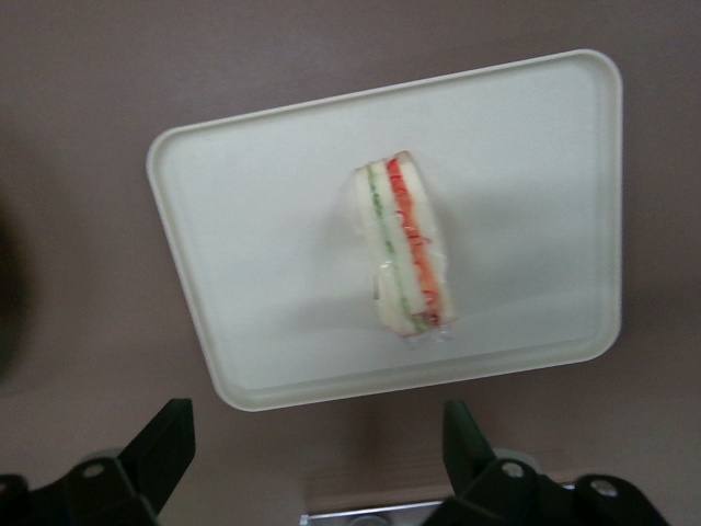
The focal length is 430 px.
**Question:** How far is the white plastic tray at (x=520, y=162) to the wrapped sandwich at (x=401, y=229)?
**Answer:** About 124 mm.

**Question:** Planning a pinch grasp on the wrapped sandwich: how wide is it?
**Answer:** Looks like 51 mm.

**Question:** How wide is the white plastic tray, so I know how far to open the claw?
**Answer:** Probably around 269 mm.

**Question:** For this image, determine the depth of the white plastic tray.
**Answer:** The white plastic tray sits about 348 mm away.

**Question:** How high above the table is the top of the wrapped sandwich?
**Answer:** Its top is 101 mm up.

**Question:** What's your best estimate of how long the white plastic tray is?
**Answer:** I'd guess 386 mm.

